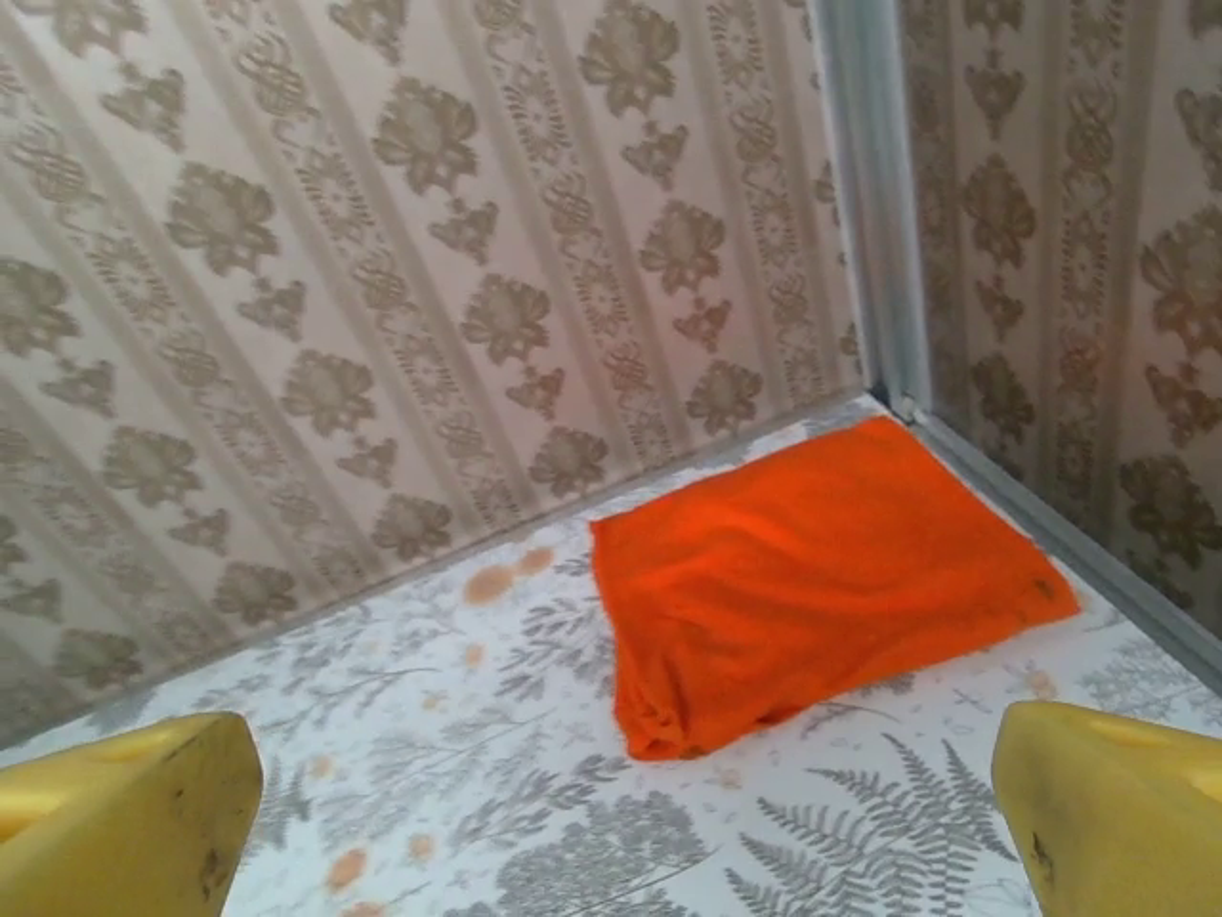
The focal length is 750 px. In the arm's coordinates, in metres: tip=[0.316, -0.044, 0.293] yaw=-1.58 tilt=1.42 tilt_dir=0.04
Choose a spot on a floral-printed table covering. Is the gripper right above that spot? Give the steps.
Floral-printed table covering: pixel (451, 778)
Spot straight below the gripper: below the image
Error right in the image: about -0.194 m
Error up in the image: about 0.200 m
Image right, in the arm's axes = (cos(yaw), sin(yaw)) = (cos(-1.58), sin(-1.58)) = (-0.009, -1.000)
Image up, in the arm's axes = (-sin(yaw), cos(yaw)) = (1.000, -0.009)
Move = error right * image right + error up * image up = -0.194 * (-0.009, -1.000) + 0.200 * (1.000, -0.009) = (0.202, 0.192) m
New position = tip + move = (0.316, -0.044) + (0.202, 0.192) = (0.518, 0.148) m
Distance to move = sqrt(0.202^2 + 0.192^2) = 0.279 m
Lined up (within 0.02 m)? 0.279 >= 0.02, so no
